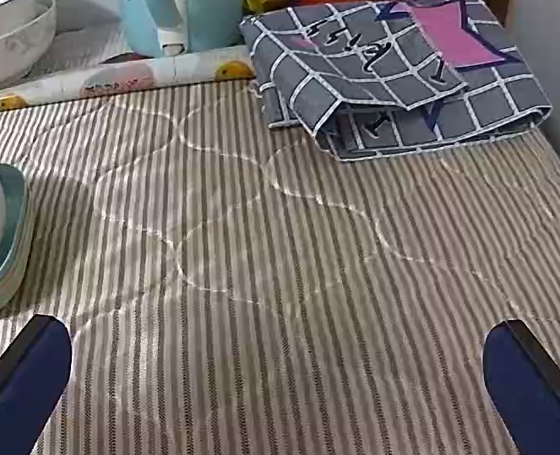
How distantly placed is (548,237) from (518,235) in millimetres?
27

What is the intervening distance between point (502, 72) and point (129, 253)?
37.1 cm

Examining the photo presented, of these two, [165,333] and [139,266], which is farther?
[139,266]

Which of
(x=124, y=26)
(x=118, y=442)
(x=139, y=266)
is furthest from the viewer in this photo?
(x=124, y=26)

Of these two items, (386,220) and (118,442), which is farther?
(386,220)

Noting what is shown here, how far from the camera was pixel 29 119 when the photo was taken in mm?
492

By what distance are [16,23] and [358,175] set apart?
400 millimetres

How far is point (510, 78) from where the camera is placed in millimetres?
442

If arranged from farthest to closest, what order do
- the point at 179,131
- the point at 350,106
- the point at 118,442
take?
the point at 179,131
the point at 350,106
the point at 118,442

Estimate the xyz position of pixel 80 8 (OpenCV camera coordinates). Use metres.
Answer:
(-0.270, -0.291, 0.619)

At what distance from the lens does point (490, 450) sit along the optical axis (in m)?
0.27

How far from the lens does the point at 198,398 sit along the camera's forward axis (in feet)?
0.97

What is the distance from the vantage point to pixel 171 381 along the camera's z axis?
0.992ft

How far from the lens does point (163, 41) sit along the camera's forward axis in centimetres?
51.2

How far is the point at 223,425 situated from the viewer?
286 mm

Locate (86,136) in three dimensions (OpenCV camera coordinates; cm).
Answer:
(-18.5, -8.5, 46.8)

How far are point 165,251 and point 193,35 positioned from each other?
260 mm

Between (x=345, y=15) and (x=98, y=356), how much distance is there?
1.239ft

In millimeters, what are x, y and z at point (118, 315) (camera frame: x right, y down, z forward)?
(-108, 61, 336)

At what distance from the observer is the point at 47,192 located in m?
0.42

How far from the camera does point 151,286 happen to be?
1.165ft

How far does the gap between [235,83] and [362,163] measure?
17.1 cm

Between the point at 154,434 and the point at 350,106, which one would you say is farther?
the point at 350,106
